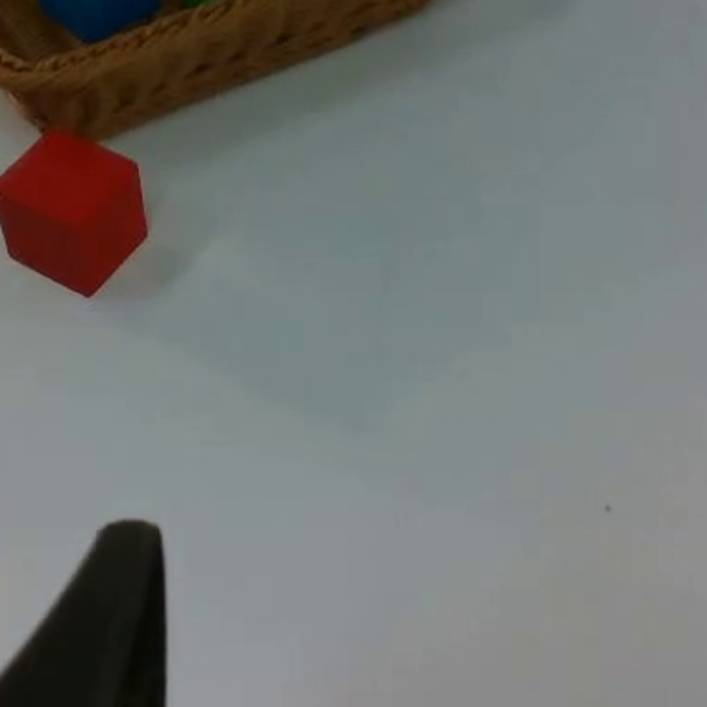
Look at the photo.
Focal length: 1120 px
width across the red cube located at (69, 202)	72 millimetres
